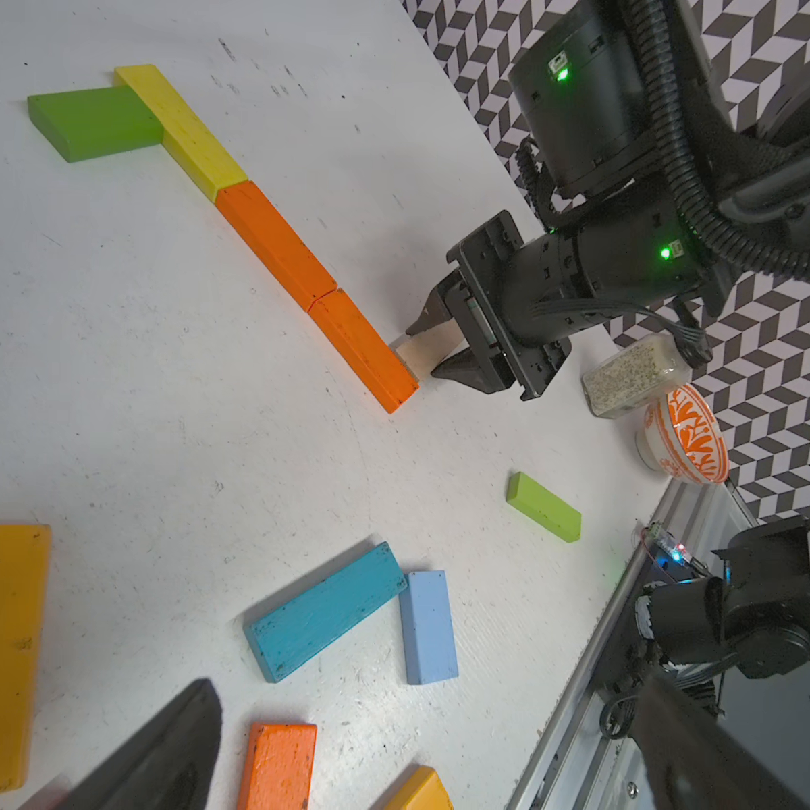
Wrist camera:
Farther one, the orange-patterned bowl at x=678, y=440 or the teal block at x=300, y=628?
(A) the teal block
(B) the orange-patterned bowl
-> B
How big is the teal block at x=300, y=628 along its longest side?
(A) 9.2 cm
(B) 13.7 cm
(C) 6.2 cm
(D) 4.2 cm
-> A
